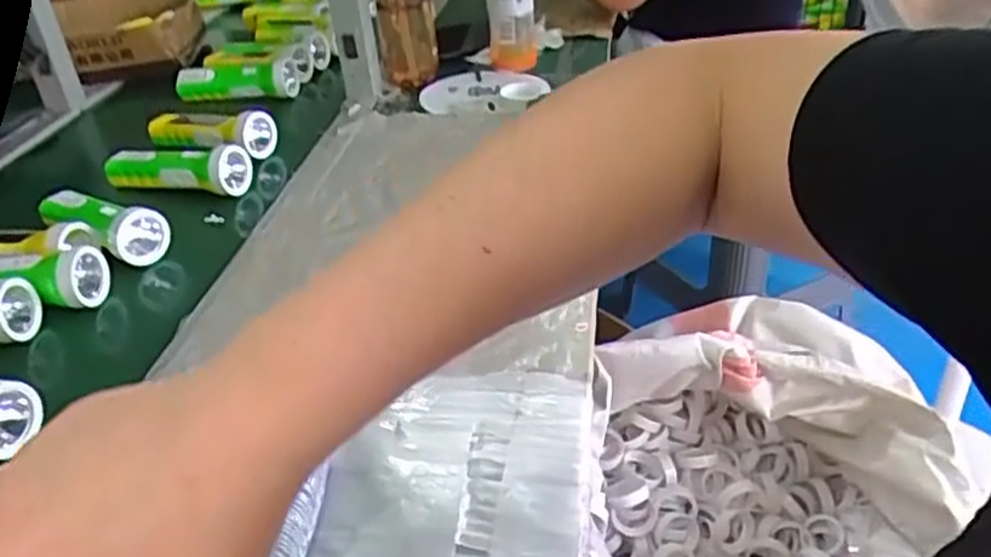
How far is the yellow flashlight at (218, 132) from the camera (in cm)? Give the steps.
Endpoints: (148, 122), (278, 140)
Physical span ≈ 13.2 cm
Span in the image = √((278 − 148)² + (140 − 122)²) = 131 px
Focal length ≈ 800 px
Depth = focal length × physical span / span in the image = 800 × 13.2 / 131 = 80.6 cm
